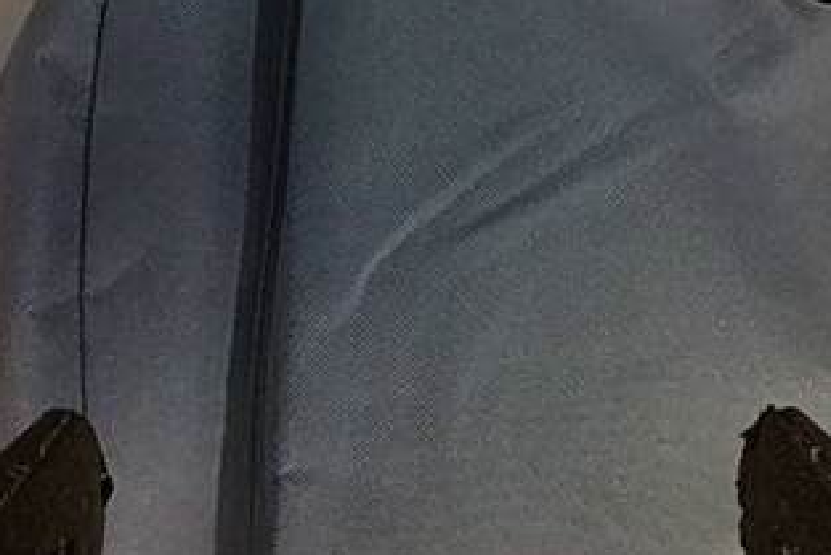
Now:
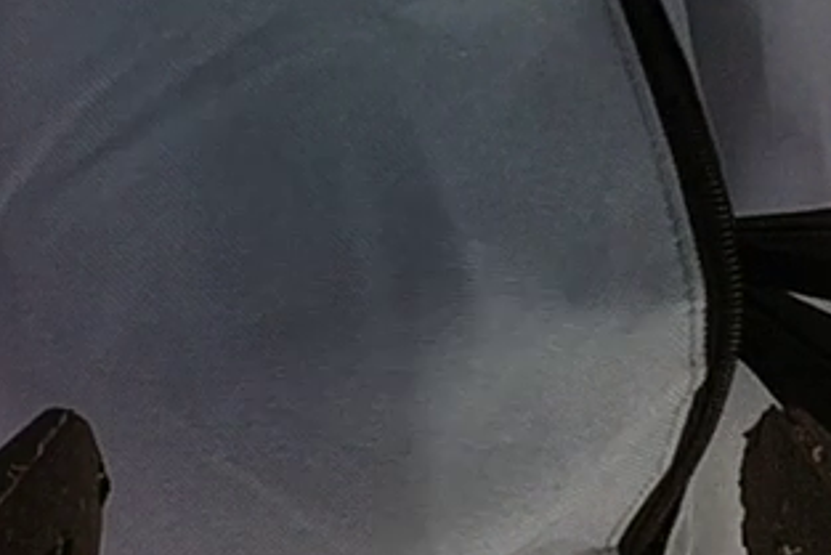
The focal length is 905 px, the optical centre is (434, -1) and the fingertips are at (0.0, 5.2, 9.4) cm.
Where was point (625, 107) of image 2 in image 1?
out of view
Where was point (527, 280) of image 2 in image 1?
[809, 334]
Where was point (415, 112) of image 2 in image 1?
[739, 190]
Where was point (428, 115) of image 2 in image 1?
[749, 193]
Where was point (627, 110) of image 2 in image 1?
out of view
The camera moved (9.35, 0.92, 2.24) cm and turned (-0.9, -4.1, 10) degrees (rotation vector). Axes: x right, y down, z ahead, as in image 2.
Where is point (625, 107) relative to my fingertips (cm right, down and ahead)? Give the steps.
Match in image 1: out of view, so can't triangulate
Estimated depth ~ 17.1 cm
Right of the camera = (x - centre x) * depth / focal length = (625 - 434) * 17.1 / 905 = 3.6 cm
Down from the camera = (y - centre y) * depth / focal length = (107 - (-1)) * 17.1 / 905 = 2.0 cm
From the fingertips = (right, down, depth) - fingertips = (3.6, 2.0, 17.1) - (0.0, 5.2, 9.4) = (3.6, -3.2, 7.7) cm
Between the fingers? no
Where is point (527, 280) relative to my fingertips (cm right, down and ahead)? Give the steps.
Match in image 1: (809, 334)
Lens distortion: too large to triangulate
Estimated depth ~ 15.3 cm
Right of the camera ~ 1.6 cm
Down from the camera ~ 4.9 cm
From the fingertips = (right, down, depth) - fingertips = (1.6, 4.9, 15.3) - (0.0, 5.2, 9.4) = (1.6, -0.3, 5.9) cm
Between the fingers? no
